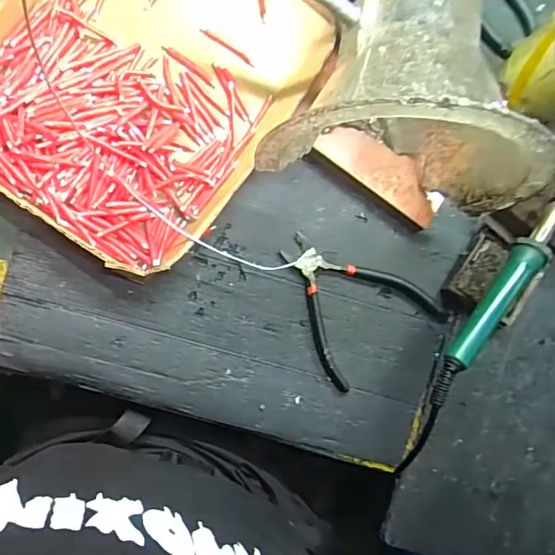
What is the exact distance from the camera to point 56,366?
0.439 m

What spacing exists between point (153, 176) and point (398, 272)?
0.814ft

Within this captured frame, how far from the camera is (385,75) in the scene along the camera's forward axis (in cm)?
37.1

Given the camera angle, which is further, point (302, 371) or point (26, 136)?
point (302, 371)

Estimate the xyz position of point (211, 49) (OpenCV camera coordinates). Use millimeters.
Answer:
(-63, -207, 484)

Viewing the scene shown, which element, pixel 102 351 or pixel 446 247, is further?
pixel 446 247

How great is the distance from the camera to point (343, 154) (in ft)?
1.618

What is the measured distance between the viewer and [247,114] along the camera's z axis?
0.487m

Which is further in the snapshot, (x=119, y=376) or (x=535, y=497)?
(x=535, y=497)

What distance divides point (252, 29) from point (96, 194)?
0.215 metres

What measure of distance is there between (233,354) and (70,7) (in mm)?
342

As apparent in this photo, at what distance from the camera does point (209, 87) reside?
48.3 cm

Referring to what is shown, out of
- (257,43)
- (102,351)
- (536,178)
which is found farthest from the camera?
(257,43)

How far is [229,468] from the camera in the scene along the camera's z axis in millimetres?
485

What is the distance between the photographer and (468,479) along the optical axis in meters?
0.508

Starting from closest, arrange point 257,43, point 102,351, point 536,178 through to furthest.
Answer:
point 536,178
point 102,351
point 257,43

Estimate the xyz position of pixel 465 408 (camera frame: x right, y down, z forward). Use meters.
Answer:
(0.182, 0.130, 0.516)

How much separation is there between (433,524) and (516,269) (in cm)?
25.6

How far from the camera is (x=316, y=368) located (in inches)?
19.28

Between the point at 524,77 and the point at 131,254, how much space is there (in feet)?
1.316

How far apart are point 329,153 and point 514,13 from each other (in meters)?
0.239

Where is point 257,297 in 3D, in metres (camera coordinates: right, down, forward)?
(-0.021, 0.020, 0.484)

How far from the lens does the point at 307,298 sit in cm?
49.2
